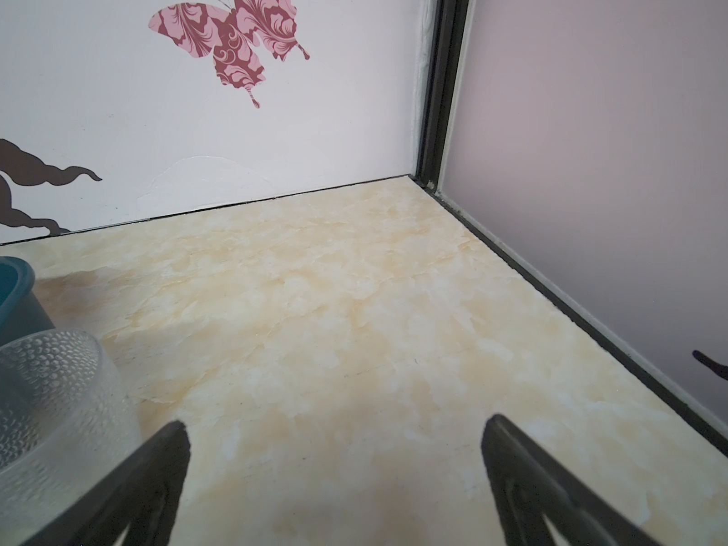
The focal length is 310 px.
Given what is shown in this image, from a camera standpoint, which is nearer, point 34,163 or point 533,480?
point 533,480

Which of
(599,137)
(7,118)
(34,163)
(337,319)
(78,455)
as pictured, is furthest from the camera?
(34,163)

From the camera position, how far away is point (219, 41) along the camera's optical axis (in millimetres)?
354

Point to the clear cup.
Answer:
(19, 406)

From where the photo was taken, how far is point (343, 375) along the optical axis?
22.5cm

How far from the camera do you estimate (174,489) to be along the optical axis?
0.277 ft

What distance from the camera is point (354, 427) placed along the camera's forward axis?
199 millimetres

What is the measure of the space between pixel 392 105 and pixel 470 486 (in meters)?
0.461

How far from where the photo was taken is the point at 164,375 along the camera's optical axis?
21.8cm

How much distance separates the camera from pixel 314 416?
0.664ft

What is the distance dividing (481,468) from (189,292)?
27.0 cm

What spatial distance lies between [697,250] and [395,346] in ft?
0.754

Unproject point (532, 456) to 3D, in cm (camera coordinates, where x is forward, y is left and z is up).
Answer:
(8.0, -4.0, -4.1)

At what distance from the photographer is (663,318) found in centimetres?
27.7

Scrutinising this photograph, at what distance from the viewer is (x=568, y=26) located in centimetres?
29.0

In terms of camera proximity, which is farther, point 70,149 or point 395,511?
point 70,149

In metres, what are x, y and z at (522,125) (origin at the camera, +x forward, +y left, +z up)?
(0.355, -0.175, 0.156)

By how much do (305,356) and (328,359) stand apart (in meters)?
0.018
